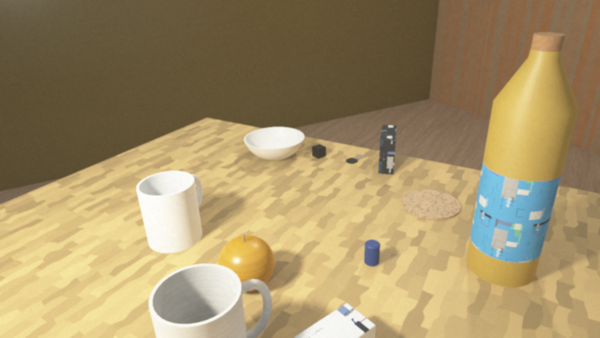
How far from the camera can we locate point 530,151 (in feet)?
1.550

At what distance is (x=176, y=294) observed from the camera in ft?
1.419

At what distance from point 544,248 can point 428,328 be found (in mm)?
256

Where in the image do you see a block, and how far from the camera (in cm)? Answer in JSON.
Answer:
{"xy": [319, 151], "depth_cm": 93.2}

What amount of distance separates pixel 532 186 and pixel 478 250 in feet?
0.391

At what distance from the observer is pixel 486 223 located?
538mm

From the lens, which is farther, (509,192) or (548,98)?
(509,192)

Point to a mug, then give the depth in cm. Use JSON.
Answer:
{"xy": [204, 302], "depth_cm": 45.4}

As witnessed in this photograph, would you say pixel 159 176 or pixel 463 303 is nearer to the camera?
pixel 463 303

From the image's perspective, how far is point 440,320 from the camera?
0.504 metres

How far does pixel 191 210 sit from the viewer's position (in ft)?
2.098

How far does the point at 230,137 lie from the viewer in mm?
1072

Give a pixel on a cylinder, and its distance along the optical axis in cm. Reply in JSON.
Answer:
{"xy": [371, 253], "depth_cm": 58.7}

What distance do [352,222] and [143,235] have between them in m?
0.342

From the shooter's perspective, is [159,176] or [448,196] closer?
[159,176]

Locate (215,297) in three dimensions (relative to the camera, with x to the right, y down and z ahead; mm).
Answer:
(-89, 136, 450)

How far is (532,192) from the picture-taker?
491mm

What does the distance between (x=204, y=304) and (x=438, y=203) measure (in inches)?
17.98

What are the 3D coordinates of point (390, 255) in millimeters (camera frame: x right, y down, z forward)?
(132, 127, 620)

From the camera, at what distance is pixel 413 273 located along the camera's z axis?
582 mm
